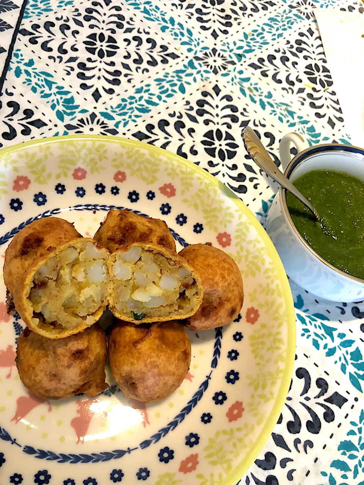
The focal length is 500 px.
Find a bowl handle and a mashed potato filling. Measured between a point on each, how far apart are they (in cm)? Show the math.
Bowl handle: at (287, 147), depth ≈ 34.8 cm
Mashed potato filling: at (70, 287), depth ≈ 26.5 cm
Offset in the image plane ≈ 16.1 cm
Depth offset = 34.8 - 26.5 = 8.3 cm
Distance = sqrt(offset in the image plane^2 + depth offset^2) = sqrt(16.1^2 + 8.3^2) = 18.1 cm
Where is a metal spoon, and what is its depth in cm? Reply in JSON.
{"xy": [270, 165], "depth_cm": 31.8}
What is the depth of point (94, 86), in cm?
40.6
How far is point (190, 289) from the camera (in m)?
0.274
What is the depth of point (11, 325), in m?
0.301
